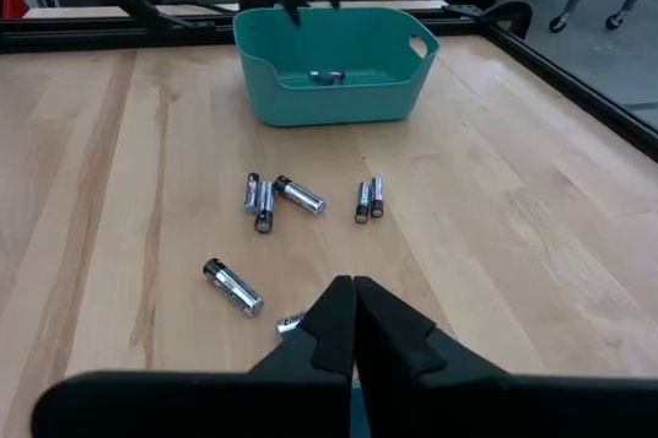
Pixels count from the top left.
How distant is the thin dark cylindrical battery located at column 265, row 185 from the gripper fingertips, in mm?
237 mm

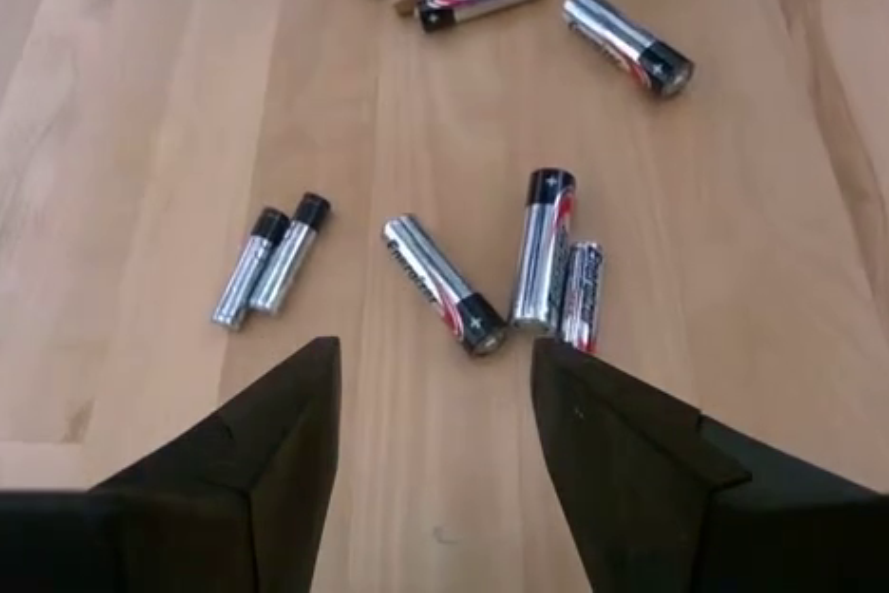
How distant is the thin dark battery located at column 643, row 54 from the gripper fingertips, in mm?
140 mm

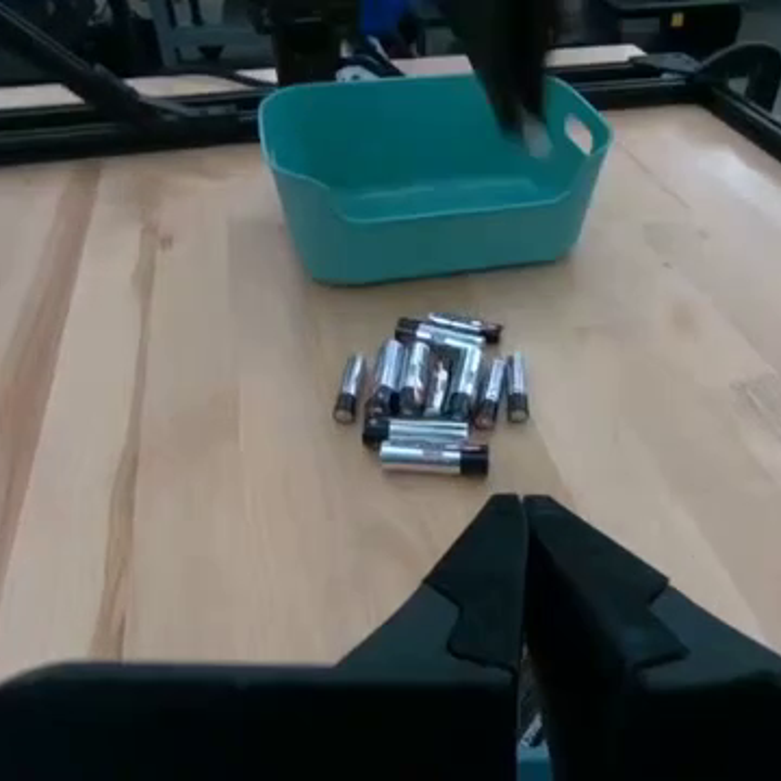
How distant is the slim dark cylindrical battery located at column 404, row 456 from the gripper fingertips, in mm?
211 mm

